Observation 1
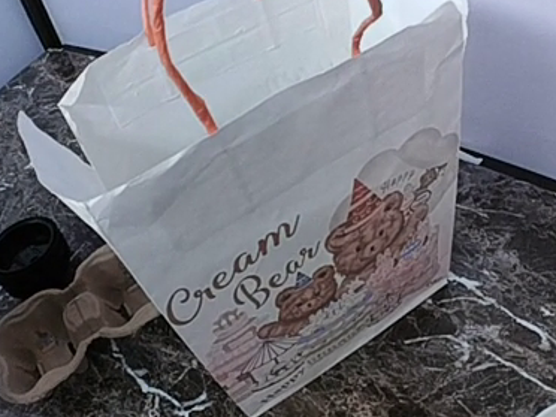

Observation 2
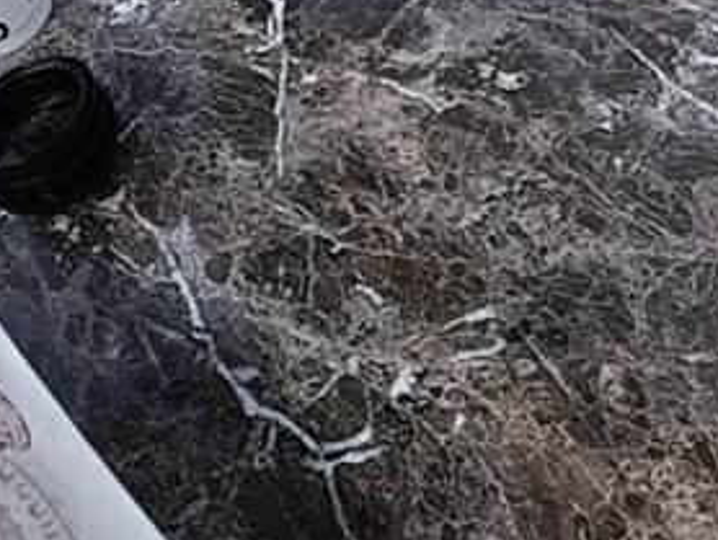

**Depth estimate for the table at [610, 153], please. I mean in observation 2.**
About 15.8 in.

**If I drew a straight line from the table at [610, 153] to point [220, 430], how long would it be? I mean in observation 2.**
About 8.7 in, straight-line.

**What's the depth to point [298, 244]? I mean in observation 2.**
It's roughly 16.8 in from the lens.

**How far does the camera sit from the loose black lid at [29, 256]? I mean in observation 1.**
Roughly 20.5 in.

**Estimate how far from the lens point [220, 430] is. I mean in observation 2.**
Estimated at 15.6 in.

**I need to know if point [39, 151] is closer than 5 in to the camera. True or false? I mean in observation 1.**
False

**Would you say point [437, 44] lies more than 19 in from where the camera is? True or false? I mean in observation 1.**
False

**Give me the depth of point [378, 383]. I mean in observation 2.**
15.1 in from the camera.

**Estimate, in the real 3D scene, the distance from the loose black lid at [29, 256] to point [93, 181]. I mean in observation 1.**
It comes to 12.3 in.

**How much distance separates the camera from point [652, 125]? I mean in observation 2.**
About 15.8 in.

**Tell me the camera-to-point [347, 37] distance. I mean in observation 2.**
Roughly 18.9 in.

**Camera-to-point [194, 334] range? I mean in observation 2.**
16.6 in or so.

